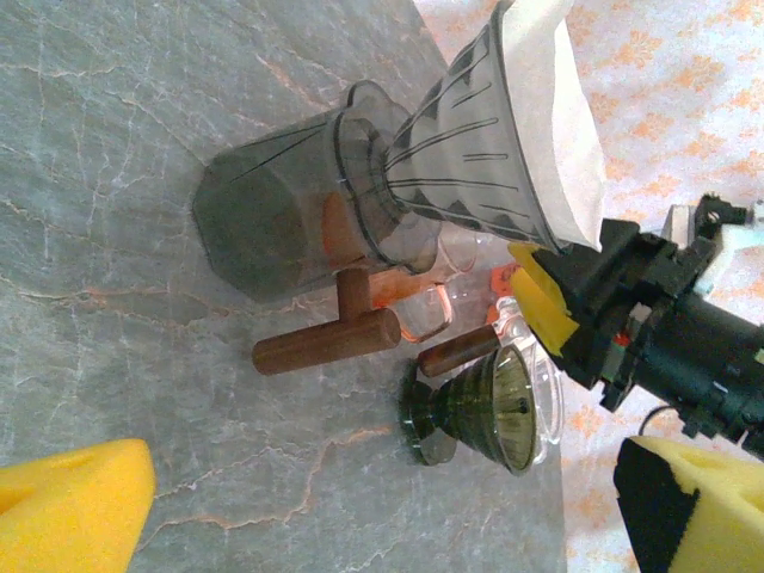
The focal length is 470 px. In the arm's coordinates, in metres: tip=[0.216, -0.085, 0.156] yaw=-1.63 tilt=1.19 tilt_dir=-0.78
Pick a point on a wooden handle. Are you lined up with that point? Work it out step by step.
Wooden handle: at (479, 343)
Spot straight below the gripper: (35, 454)
Offset right in the picture ≈ 0.251 m
Offset up in the picture ≈ 0.075 m
Picture right, in the arm's axes = (cos(yaw), sin(yaw)) = (cos(-1.63), sin(-1.63)) = (-0.059, -0.998)
Picture up, in the arm's axes = (-sin(yaw), cos(yaw)) = (0.998, -0.059)
Move = offset right × picture right + offset up × picture up = 0.251 × (-0.059, -0.998) + 0.075 × (0.998, -0.059) = (0.060, -0.255) m
Target = tip + move = (0.216, -0.085) + (0.060, -0.255) = (0.276, -0.340) m
Length of the move = √(0.060² + (-0.255)²) = 0.262 m
Lined up (within 0.02 m)? 0.262 ≥ 0.02, so no
